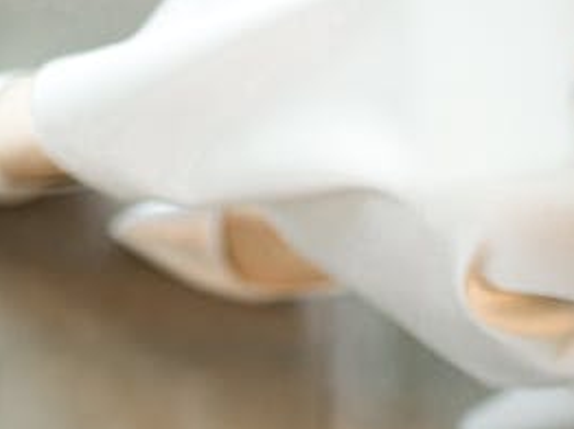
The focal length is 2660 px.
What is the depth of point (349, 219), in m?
1.421
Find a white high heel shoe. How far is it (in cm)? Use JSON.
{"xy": [198, 252], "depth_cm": 172.3}
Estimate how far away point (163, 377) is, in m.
1.784
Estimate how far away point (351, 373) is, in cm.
182.9
